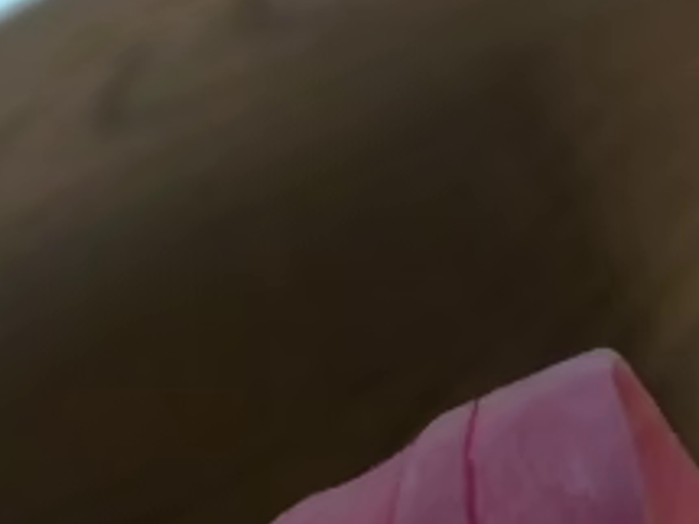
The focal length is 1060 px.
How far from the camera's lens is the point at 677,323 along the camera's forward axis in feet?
1.514

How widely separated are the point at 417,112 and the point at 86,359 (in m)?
0.208

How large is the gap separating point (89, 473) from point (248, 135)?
18.5 cm

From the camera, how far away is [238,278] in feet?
1.747

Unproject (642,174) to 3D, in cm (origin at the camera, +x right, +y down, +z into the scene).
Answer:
(13.7, -4.1, 48.2)

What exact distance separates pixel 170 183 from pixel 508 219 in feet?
0.588

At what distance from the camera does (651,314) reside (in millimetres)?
466

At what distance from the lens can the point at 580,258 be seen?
482mm

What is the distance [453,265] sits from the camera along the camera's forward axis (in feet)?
1.640

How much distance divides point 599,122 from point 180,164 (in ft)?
0.711

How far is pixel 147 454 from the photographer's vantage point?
0.525 metres

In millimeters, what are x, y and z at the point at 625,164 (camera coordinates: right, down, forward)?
(130, -46, 485)

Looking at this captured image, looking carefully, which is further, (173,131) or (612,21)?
(173,131)

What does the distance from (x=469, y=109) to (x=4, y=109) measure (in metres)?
0.264

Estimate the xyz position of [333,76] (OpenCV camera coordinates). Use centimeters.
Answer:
(-0.7, -9.6, 54.2)

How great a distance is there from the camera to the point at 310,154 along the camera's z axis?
0.536m

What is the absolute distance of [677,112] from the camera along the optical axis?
483 millimetres

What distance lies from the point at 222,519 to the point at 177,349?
8.5cm

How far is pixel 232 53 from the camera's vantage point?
56.4cm
